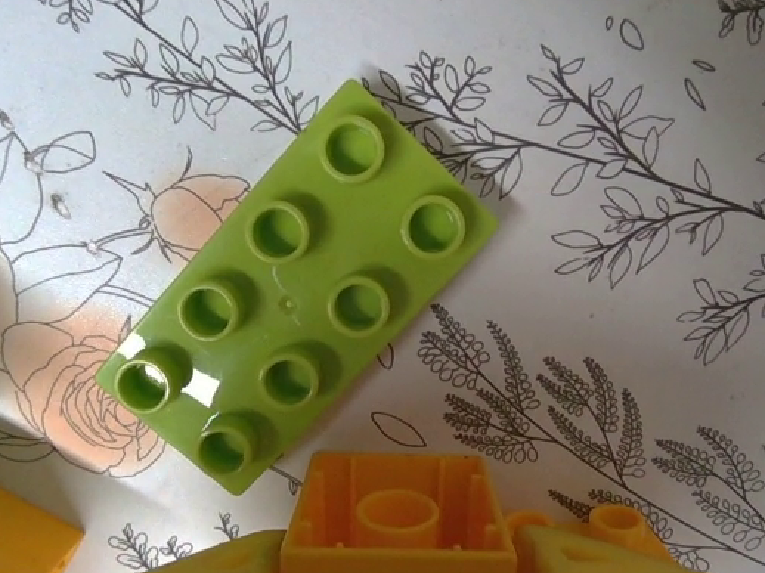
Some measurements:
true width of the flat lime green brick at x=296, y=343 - 31 mm
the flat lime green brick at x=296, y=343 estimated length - 61 mm
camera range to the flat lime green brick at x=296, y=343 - 91 mm
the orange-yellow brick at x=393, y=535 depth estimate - 76 mm
